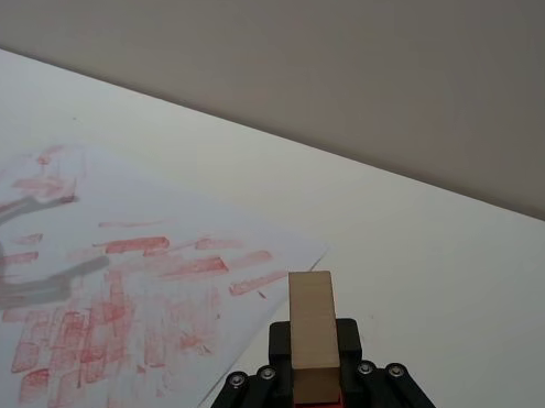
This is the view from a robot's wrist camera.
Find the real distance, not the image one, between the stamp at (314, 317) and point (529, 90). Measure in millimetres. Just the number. 280
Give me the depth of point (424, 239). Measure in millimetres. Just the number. 323
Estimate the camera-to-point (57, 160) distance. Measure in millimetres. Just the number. 409
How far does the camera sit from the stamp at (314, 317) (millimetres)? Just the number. 159
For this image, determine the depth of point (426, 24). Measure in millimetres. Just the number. 344
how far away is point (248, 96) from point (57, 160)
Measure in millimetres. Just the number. 194
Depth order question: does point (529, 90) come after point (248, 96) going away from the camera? no
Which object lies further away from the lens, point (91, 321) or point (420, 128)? point (420, 128)
